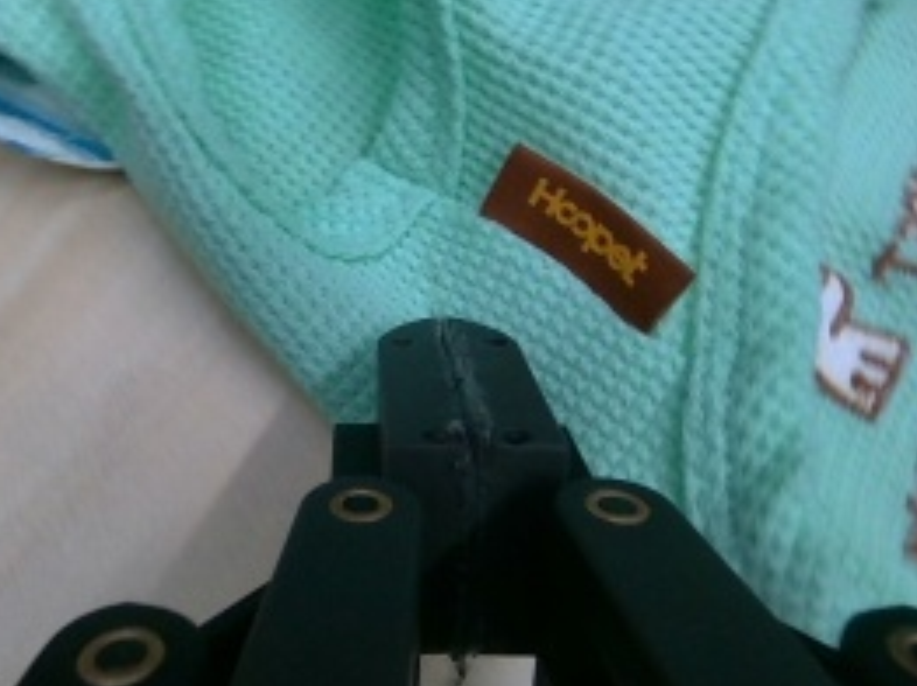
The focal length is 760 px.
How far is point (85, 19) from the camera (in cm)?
12.1
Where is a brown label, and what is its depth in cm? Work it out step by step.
Location: (547, 204)
Opposite edges: (500, 172), (672, 300)
Size in the image = sqrt((672 - 500)^2 + (300 - 172)^2) = 214 px
Actual size ≈ 3.0 cm
Distance from the camera = focal length * actual size / size in the image = 760 * 3.0 / 214 = 10.7 cm
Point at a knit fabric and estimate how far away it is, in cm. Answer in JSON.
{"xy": [820, 82], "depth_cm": 11.6}
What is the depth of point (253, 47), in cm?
12.8
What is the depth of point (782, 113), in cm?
11.6
